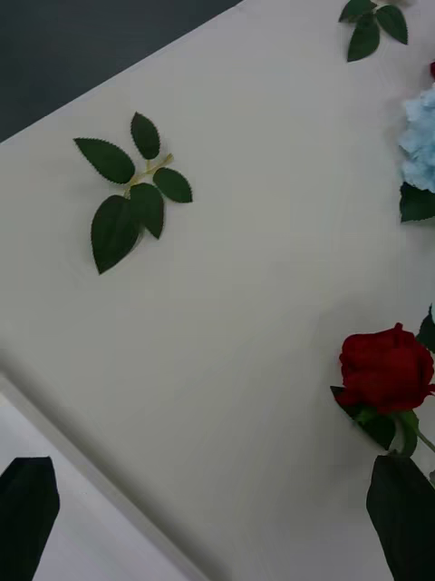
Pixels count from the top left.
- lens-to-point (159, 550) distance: 0.270 m
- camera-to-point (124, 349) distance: 0.322 m
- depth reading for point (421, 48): 0.465 m
